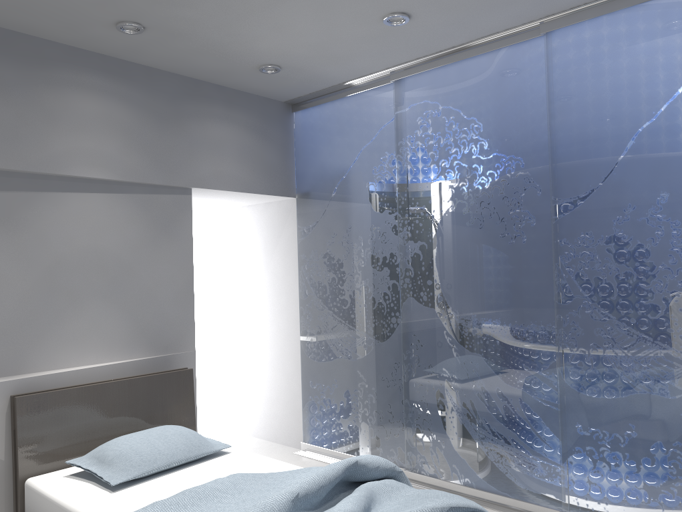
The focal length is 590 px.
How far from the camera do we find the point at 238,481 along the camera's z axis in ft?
8.70

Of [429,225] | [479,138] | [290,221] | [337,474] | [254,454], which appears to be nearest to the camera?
[337,474]

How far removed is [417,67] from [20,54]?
2.33m

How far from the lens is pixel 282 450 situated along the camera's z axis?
185 inches

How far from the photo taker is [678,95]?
9.18ft

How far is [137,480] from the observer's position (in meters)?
2.87

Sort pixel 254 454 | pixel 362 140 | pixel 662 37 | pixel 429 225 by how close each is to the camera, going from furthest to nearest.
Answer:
pixel 362 140
pixel 429 225
pixel 254 454
pixel 662 37

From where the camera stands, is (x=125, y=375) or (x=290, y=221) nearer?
(x=125, y=375)

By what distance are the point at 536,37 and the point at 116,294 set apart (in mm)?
2872

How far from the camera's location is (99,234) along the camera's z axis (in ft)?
11.6

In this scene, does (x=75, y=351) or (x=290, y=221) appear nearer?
(x=75, y=351)

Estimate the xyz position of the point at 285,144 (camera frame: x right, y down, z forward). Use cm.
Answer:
(-44, -88, 466)

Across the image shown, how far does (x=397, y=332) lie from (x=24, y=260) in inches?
90.6

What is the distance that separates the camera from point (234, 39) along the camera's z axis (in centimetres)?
339

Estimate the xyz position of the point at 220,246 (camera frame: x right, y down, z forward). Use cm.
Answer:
(-110, -9, 543)

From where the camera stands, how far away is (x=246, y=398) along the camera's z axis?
17.0 feet

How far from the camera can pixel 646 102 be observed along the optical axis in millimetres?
2892

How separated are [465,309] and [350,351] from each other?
1043mm

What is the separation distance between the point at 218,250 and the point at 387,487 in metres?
3.40

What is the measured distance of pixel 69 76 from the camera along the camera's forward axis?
3.40m

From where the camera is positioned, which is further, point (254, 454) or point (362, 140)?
point (362, 140)

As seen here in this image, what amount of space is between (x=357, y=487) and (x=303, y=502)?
15.2 inches

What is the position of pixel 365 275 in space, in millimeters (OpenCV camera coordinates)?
(175, 140, 4201)
